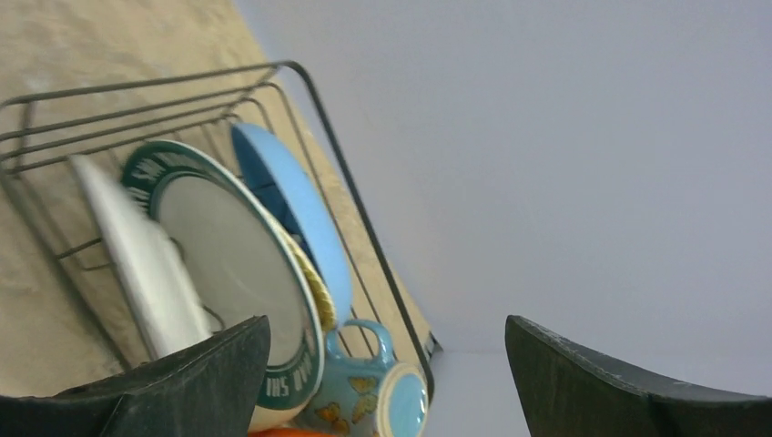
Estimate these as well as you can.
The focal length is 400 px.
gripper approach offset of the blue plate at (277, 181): 130 mm
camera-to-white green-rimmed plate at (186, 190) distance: 258 mm
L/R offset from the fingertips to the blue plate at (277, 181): 73 mm to the left
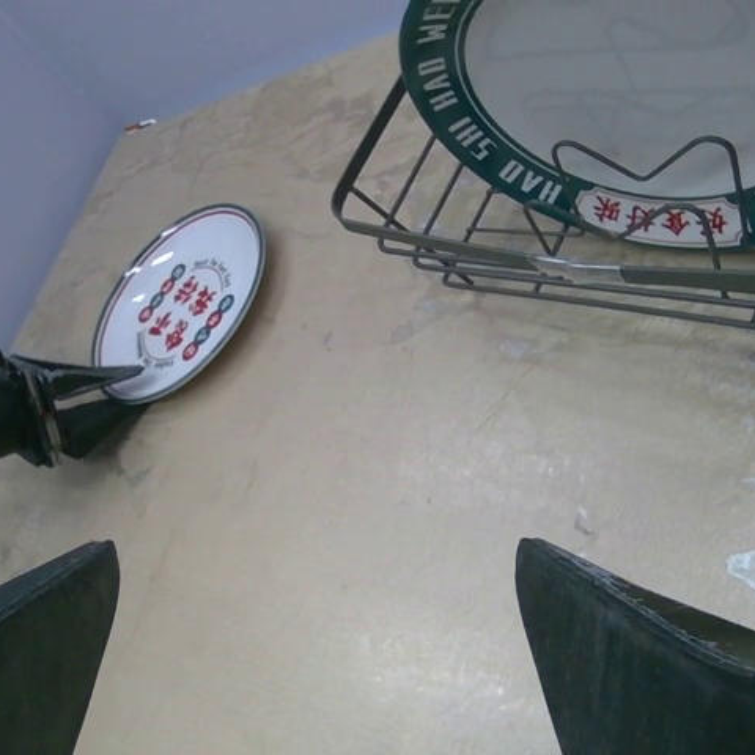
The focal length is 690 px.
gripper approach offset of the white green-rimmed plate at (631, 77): 208 mm
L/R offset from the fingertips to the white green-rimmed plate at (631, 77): 133 mm to the right
